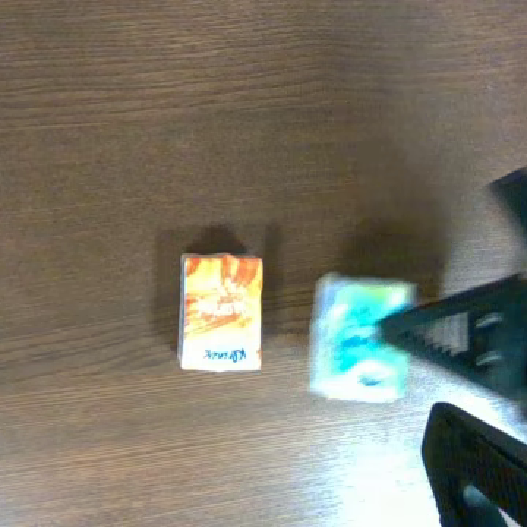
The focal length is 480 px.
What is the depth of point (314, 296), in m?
0.345
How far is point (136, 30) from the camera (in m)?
0.324
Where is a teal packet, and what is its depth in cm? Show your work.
Location: (357, 365)
Opposite edges: (354, 398), (366, 279)
Apparent size = sqrt((366 - 354)**2 + (398 - 279)**2) = 120 px
Physical size ~ 8.0 cm
Depth = focal length * physical size / apparent size = 480 * 8.0 / 120 = 32.0 cm
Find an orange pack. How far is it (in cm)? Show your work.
Location: (220, 277)
Opposite edges: (218, 371), (222, 255)
Apparent size = sqrt((222 - 218)**2 + (371 - 255)**2) = 116 px
Physical size ~ 7.5 cm
Depth = focal length * physical size / apparent size = 480 * 7.5 / 116 = 31.0 cm
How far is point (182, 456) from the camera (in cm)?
34.1
